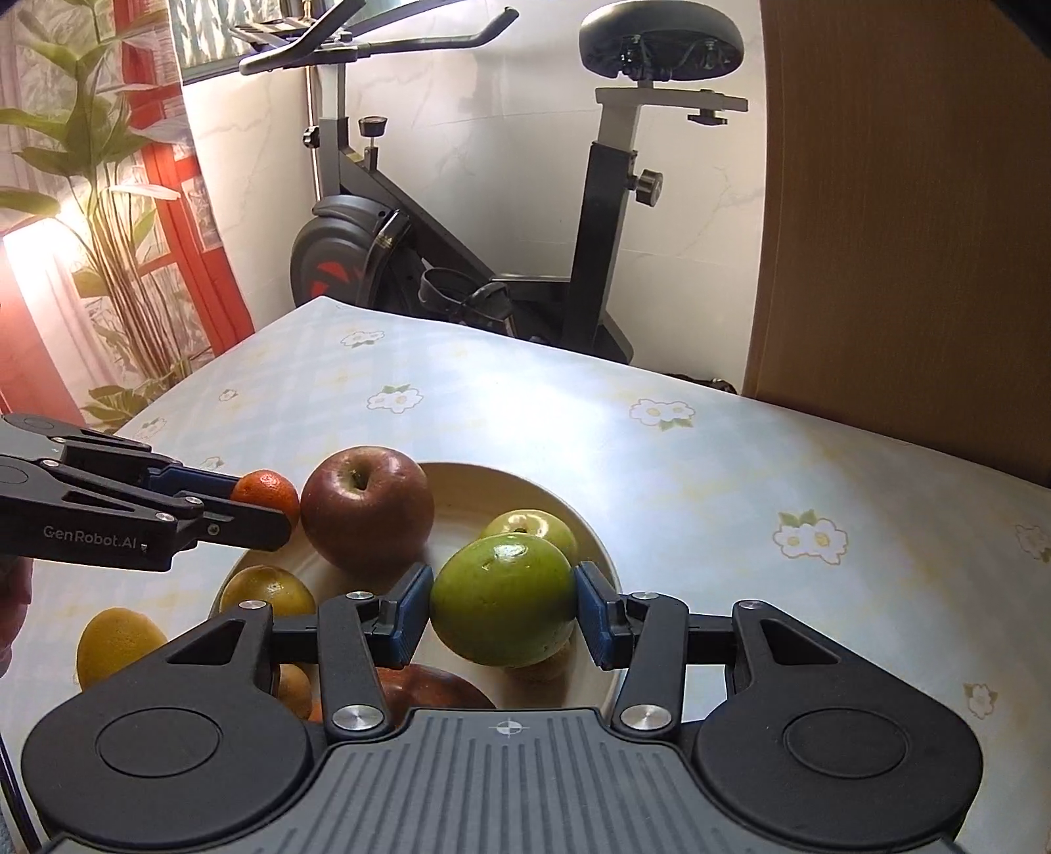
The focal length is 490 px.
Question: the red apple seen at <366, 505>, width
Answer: Maybe 64 mm.

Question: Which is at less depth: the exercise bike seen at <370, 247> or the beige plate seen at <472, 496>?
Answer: Looks like the beige plate.

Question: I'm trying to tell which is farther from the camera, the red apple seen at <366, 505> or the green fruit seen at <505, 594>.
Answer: The red apple is the more distant one.

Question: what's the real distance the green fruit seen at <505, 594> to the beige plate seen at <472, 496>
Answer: Around 141 mm, point to point.

